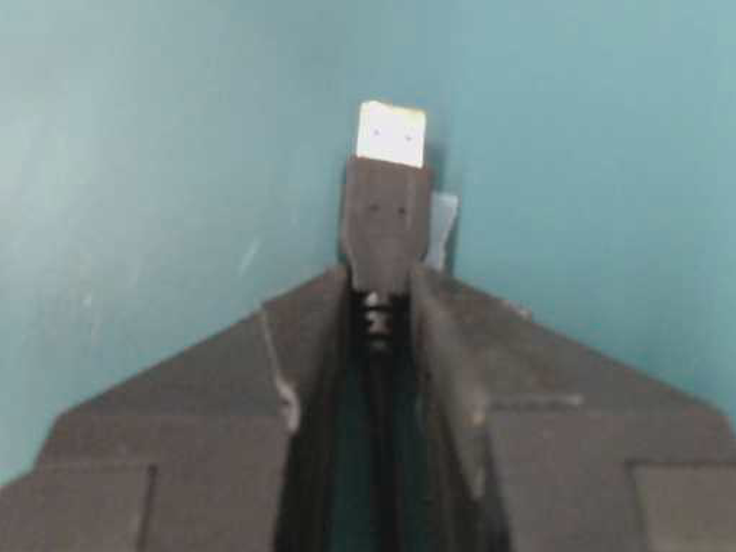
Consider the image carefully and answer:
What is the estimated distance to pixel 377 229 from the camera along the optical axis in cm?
16.0

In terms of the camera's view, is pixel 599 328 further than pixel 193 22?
No

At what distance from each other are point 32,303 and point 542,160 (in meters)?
0.088

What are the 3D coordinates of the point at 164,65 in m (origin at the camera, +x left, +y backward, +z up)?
(0.036, -0.167, 0.037)

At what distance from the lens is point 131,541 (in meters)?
0.066

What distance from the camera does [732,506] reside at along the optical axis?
6.9cm

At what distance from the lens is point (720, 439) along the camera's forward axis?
7.7 cm

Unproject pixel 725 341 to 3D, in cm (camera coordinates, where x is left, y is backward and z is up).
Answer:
(-5.7, -15.1, -1.0)

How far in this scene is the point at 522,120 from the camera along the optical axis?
0.166 meters

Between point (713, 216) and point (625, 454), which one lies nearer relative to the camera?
point (625, 454)

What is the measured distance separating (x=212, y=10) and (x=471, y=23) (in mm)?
48

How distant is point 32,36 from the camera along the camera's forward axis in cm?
16.9

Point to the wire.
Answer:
(384, 216)

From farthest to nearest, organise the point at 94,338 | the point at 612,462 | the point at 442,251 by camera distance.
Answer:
1. the point at 442,251
2. the point at 94,338
3. the point at 612,462

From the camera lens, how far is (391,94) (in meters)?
0.166

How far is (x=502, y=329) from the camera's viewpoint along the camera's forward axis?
11.0cm

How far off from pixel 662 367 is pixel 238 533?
0.099 metres
